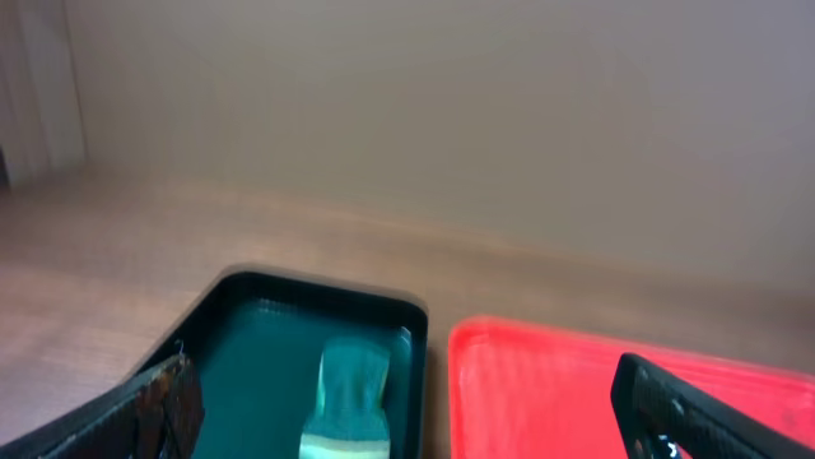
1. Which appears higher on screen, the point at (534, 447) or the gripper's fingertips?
The gripper's fingertips
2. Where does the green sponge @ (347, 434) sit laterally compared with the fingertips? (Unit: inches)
Left by 1.5 inches
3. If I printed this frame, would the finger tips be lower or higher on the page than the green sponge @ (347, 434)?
Higher
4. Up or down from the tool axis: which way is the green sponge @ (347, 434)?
Down
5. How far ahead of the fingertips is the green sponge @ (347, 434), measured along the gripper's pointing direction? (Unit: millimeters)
104 millimeters
